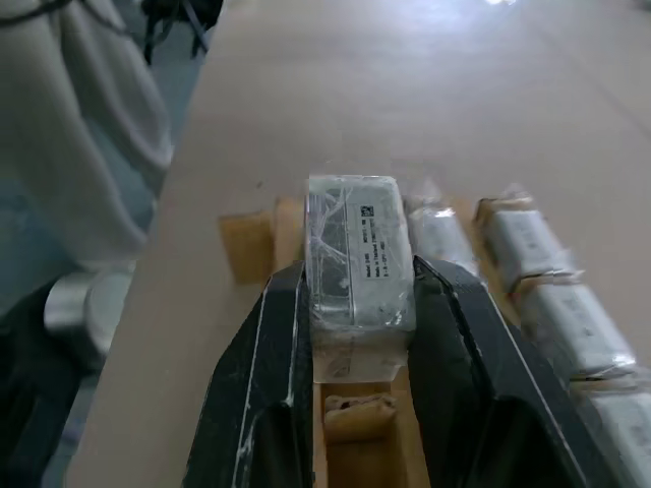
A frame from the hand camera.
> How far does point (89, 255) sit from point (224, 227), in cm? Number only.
91.3
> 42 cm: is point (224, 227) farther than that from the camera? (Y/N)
N.
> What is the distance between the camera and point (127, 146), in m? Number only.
0.961
